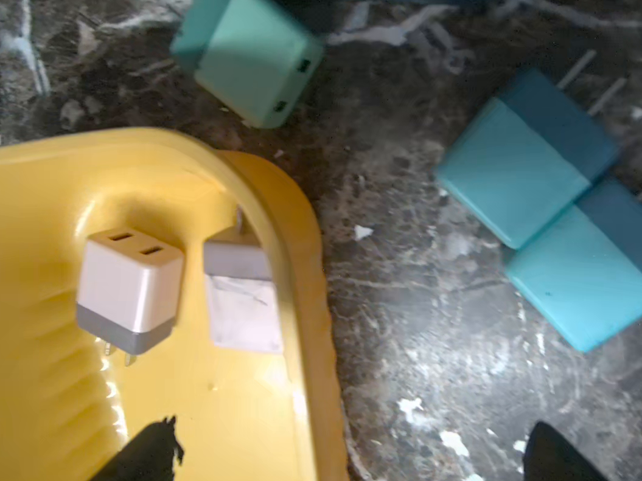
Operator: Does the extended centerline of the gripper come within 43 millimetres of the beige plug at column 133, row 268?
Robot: nope
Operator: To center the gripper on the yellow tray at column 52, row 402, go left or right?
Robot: left
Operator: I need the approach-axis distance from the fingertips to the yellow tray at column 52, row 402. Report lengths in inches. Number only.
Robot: 3
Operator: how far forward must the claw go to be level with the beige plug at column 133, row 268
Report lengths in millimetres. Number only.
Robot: 89
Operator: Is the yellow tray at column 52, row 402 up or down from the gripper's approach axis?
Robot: down
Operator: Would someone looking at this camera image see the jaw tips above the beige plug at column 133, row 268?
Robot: nope
